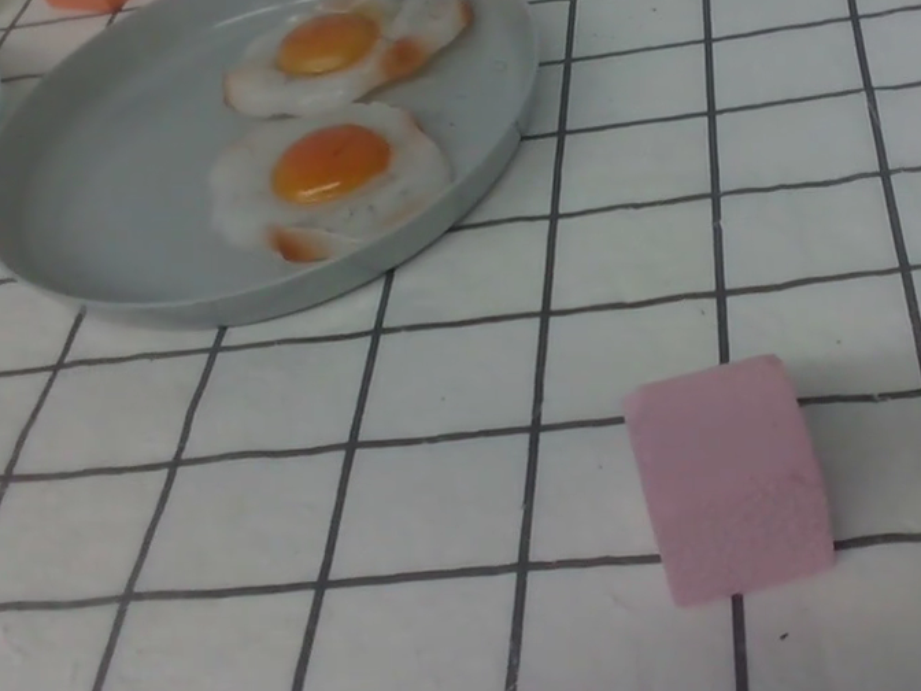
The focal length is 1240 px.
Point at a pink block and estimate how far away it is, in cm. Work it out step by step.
Pixel: (731, 477)
Edges: (703, 370), (759, 590)
Size in pixels = sqrt((759 - 703)^2 + (590 - 370)^2) = 227 px
True size: about 4.8 cm
Distance from the camera = focal length * true size / size in pixels = 1240 * 4.8 / 227 = 26.2 cm
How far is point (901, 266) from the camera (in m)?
0.327
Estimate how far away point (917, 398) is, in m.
0.295
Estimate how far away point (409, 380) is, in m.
0.332
